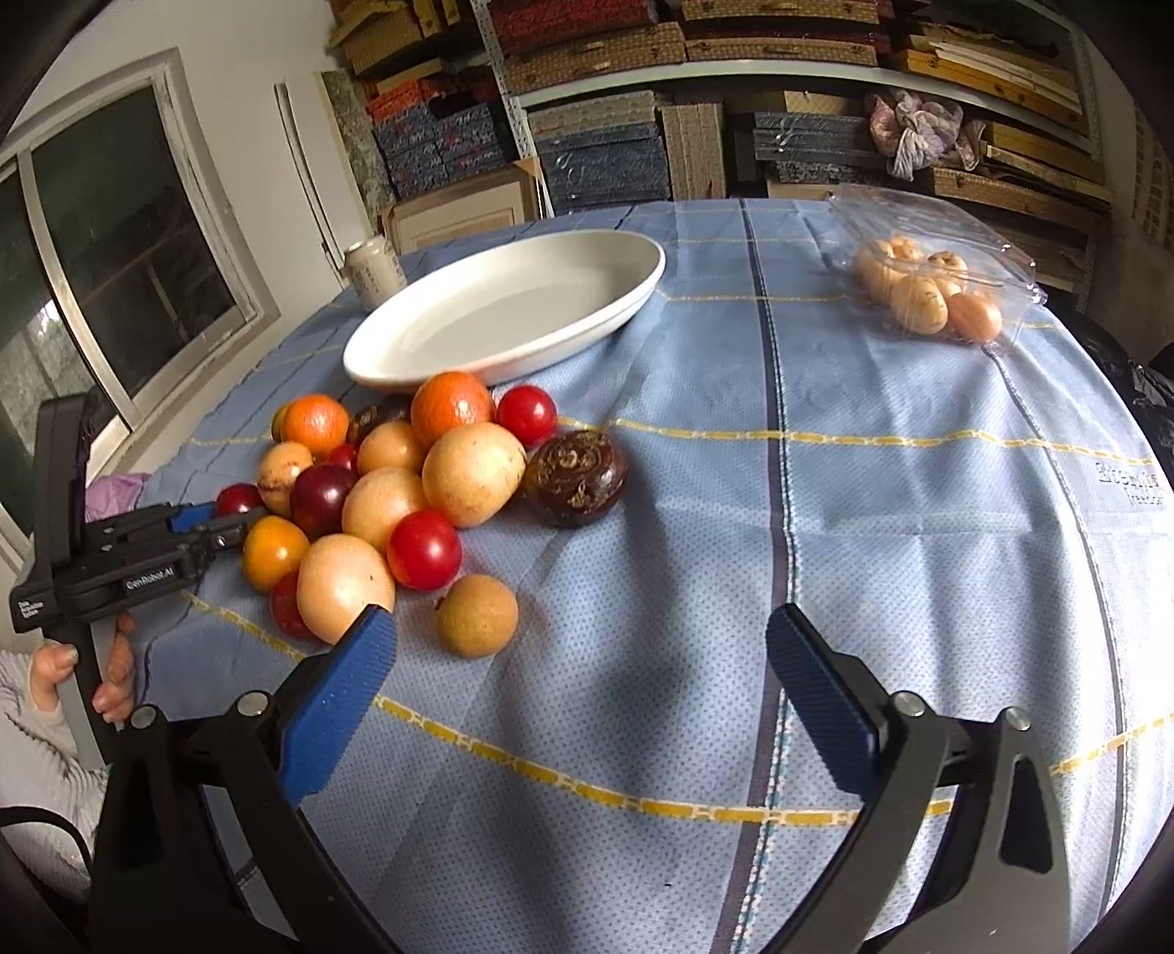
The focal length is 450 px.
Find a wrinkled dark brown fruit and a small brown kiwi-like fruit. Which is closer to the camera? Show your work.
Wrinkled dark brown fruit: at (577, 475), depth: about 17.7 cm
Small brown kiwi-like fruit: at (478, 610), depth: about 14.2 cm
Comparison: 14.2 < 17.7
Answer: small brown kiwi-like fruit
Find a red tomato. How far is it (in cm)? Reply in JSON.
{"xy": [283, 597], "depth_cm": 15.5}
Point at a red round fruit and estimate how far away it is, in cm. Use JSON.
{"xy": [425, 555], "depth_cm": 16.5}
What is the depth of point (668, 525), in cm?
17.1
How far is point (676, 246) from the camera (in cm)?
41.2
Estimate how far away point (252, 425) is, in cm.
37.1
